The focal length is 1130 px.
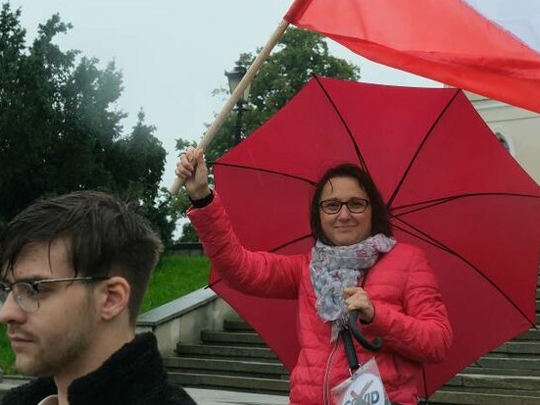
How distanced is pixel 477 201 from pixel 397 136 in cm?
43

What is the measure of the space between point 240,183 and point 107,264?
214 centimetres

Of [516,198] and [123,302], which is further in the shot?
[516,198]

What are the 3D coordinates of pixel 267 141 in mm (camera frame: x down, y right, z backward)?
(-265, -12, -4940)

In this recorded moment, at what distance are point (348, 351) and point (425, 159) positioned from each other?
1.21m

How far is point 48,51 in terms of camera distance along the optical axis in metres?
24.8

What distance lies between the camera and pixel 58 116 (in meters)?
23.4

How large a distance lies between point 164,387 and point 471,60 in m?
2.26

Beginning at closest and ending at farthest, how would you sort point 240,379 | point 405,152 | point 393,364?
point 393,364 → point 405,152 → point 240,379

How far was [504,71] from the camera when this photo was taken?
4.35 meters

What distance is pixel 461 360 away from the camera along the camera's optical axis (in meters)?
4.50

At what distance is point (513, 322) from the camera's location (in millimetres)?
4626

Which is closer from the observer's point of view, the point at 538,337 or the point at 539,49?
the point at 539,49

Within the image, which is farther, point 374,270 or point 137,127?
point 137,127

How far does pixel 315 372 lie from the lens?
152 inches

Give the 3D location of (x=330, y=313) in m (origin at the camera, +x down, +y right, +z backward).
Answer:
(0.38, 0.21, -3.86)

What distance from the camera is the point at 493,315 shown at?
4.65 meters

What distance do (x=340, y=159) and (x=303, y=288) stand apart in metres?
0.89

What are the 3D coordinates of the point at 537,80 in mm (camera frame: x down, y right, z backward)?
(-470, 1033, -4309)

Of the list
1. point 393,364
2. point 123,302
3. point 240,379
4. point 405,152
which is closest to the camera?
point 123,302

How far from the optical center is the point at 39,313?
2.69 metres

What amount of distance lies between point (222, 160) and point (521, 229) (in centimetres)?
132

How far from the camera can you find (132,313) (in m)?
2.81
